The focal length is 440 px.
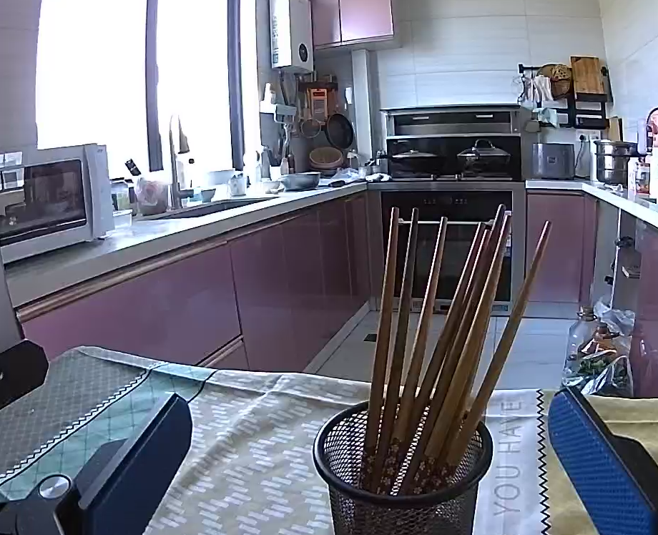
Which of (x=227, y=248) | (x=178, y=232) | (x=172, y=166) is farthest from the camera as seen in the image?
(x=172, y=166)

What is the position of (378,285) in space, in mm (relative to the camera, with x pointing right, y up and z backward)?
(298, -106, -2634)

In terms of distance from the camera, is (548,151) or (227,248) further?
(548,151)

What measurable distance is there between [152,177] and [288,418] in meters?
1.463

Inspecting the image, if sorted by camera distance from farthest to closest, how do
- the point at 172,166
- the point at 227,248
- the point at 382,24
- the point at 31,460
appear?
the point at 382,24 → the point at 172,166 → the point at 227,248 → the point at 31,460

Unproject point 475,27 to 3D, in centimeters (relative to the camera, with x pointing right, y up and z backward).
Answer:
(95.7, 163.6, -254.0)

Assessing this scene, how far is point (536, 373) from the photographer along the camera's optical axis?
1.764 m

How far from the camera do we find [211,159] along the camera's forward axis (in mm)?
2349

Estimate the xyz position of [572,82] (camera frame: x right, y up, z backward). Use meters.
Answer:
(1.548, 1.214, -2.344)

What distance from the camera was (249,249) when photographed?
56.42 inches

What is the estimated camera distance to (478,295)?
0.236 m

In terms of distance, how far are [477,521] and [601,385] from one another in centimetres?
114.3

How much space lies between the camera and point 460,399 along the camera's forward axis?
0.724ft

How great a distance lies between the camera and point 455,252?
8.022 feet

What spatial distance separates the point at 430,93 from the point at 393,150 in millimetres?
496

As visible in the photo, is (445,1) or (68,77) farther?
(445,1)

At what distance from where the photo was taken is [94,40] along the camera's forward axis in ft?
4.742

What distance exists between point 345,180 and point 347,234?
31.4cm

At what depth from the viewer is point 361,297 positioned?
8.498 feet

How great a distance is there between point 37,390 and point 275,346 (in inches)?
46.12

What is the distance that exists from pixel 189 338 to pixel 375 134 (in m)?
2.220

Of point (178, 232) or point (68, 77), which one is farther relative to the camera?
point (68, 77)

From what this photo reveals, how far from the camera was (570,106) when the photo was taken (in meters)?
2.402
